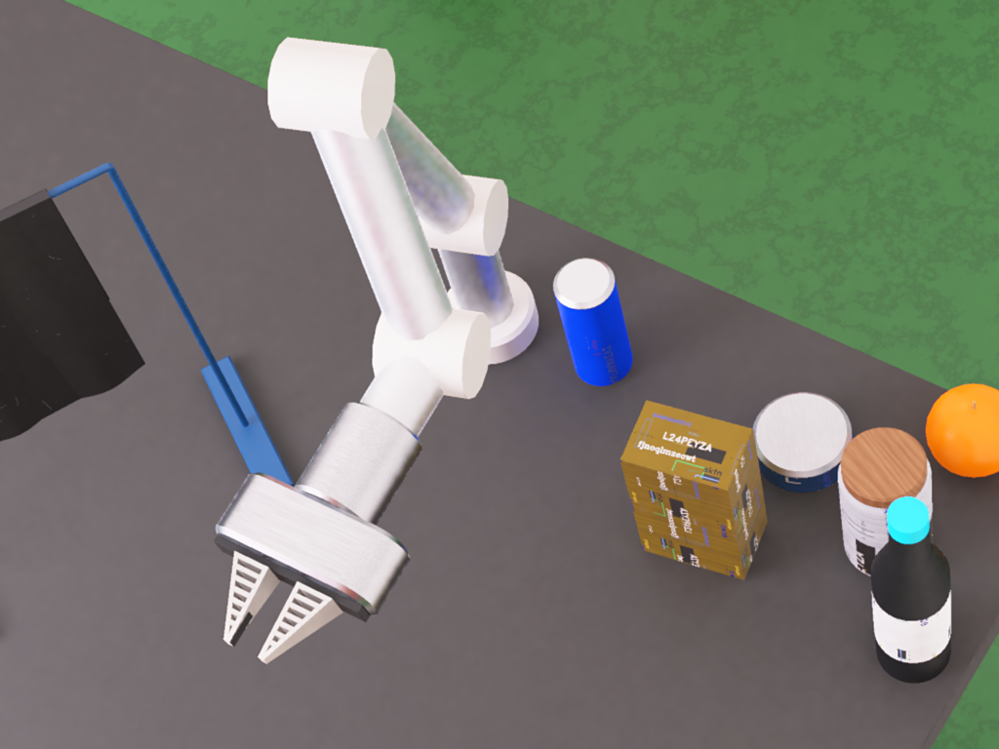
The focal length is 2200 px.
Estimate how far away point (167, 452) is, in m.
2.027
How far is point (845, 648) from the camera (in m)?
1.807
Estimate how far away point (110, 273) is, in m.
2.150
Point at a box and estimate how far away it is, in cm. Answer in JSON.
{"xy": [696, 489], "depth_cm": 174.5}
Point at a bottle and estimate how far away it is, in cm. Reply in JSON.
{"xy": [911, 597], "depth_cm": 165.8}
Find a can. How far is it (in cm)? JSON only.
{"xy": [801, 441], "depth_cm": 187.6}
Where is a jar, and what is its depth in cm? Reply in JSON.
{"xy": [876, 485], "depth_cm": 172.7}
